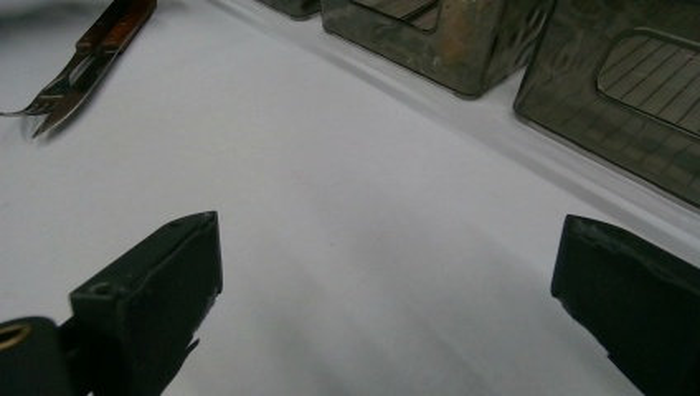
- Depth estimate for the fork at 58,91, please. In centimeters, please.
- 23.8 cm
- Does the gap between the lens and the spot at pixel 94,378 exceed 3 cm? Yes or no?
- yes
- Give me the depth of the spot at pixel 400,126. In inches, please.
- 8.2 in
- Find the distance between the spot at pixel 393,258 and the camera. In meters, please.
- 0.152 m
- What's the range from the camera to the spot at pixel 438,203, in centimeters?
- 17.0 cm
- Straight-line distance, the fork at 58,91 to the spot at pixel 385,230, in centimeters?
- 23.9 cm
